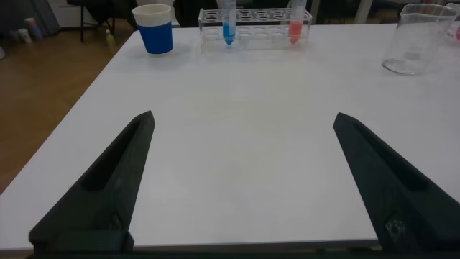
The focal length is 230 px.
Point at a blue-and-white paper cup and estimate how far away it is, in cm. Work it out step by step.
Pixel: (152, 14)
Edges: (139, 30), (171, 28)
Size in the image = sqrt((171 - 139)**2 + (30 - 28)**2) = 32 px
Actual size ~ 6.5 cm
Distance from the camera = focal length * actual size / size in the image = 230 * 6.5 / 32 = 46.7 cm
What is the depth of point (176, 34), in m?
0.596
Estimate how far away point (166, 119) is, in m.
0.348
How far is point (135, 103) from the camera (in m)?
0.378
